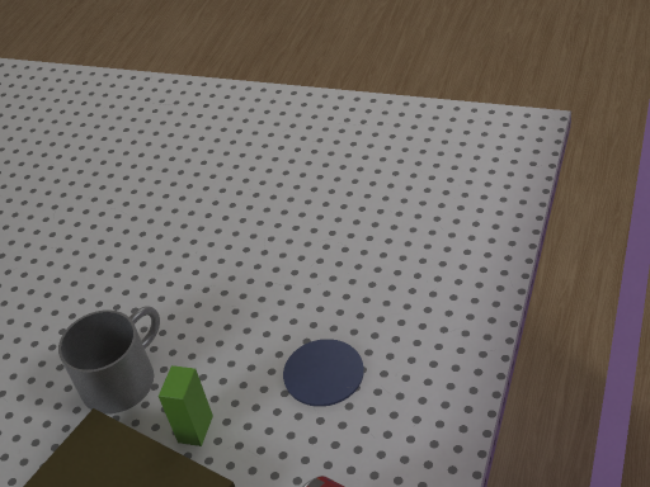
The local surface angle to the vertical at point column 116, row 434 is 90 degrees.
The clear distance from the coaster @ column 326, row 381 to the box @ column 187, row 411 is 84 millimetres.
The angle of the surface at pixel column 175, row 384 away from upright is 90 degrees.
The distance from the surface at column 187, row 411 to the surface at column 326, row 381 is 162 millimetres.
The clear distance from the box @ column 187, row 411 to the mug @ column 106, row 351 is 59 millimetres.
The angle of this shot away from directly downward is 45 degrees.
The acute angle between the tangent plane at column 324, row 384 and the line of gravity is 90 degrees.
